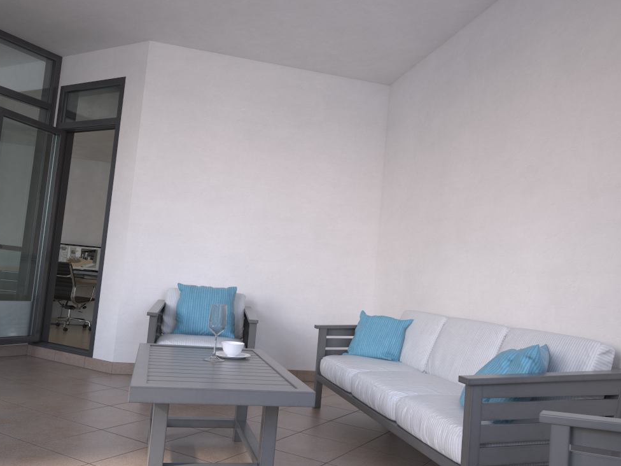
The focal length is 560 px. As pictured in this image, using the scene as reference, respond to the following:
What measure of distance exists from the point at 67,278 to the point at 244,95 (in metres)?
4.75

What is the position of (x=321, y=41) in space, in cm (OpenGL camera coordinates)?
(9, 159, -468)

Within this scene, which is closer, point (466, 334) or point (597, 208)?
point (597, 208)

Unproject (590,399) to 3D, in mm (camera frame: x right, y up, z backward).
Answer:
(1141, -679, -2291)

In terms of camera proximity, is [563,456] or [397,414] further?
[397,414]

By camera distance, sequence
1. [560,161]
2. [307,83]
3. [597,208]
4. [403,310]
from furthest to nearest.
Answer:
1. [307,83]
2. [403,310]
3. [560,161]
4. [597,208]

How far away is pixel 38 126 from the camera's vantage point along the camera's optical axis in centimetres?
513

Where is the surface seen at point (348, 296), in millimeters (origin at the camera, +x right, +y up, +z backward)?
(358, -604, -5325)

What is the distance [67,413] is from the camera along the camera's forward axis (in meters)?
3.40

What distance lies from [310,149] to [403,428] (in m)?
3.18

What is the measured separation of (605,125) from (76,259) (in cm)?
826

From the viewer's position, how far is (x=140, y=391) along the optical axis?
2074mm

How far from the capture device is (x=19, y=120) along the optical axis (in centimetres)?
497

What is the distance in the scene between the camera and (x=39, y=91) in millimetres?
5417

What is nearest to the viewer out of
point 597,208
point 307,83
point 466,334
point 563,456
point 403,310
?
point 563,456

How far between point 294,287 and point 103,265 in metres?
1.69

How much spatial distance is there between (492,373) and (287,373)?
3.02 ft

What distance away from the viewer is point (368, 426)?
3.69 m

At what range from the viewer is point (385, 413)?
289cm

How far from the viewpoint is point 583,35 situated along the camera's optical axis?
294cm

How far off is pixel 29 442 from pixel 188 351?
0.87 meters

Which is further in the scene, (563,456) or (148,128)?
(148,128)

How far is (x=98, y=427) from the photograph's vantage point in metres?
3.17
